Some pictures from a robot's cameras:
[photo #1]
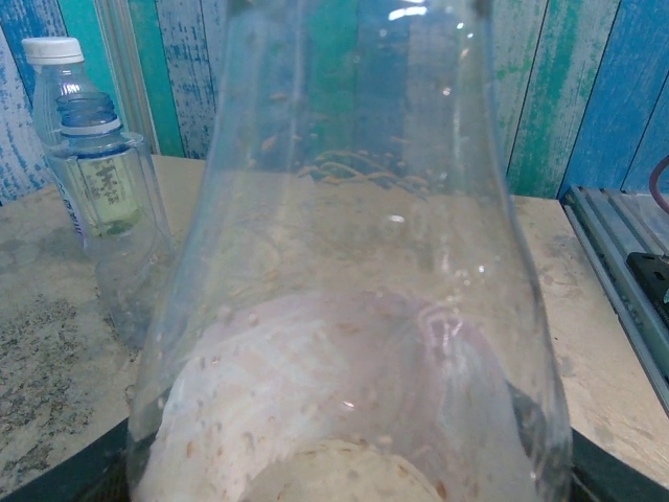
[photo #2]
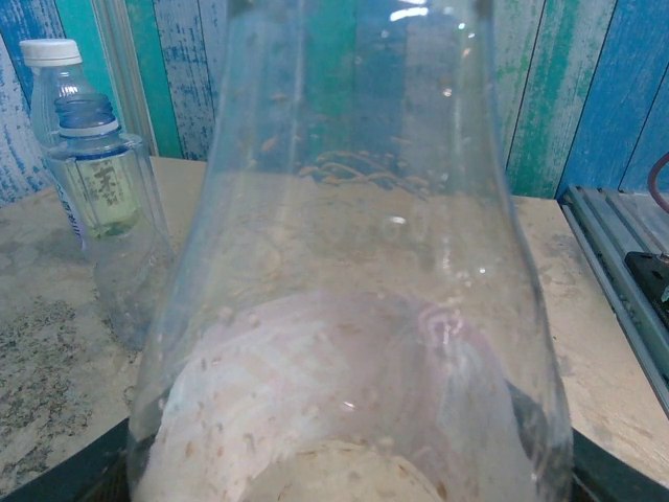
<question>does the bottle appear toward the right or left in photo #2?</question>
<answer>Left.</answer>
